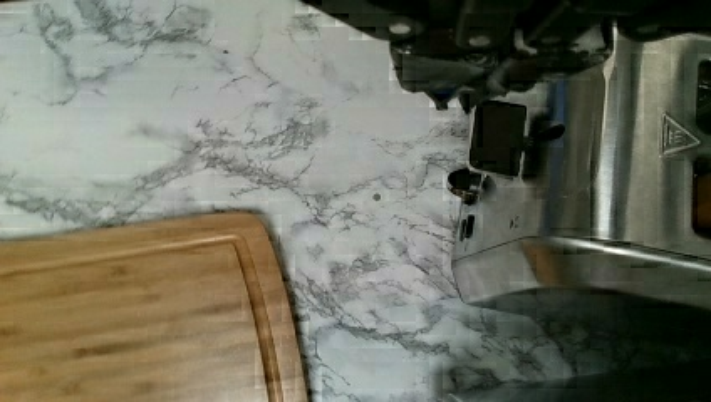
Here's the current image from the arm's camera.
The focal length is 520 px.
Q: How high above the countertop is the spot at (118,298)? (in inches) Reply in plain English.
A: Its height is 0.8 in.
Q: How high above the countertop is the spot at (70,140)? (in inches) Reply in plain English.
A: Its height is 0.0 in.
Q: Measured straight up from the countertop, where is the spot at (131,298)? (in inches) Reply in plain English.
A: It's 0.8 in up.
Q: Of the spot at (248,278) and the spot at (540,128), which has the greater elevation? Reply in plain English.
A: The spot at (540,128) is higher.
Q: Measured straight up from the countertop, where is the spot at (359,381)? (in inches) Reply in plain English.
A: It's 0.0 in up.
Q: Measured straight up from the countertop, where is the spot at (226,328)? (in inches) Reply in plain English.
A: Its height is 0.8 in.
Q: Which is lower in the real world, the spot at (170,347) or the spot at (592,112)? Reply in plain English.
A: The spot at (170,347) is lower.
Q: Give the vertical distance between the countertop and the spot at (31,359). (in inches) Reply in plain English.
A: Its height is 0.9 in.
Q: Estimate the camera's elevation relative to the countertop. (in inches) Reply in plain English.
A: The camera is at 15.8 in.
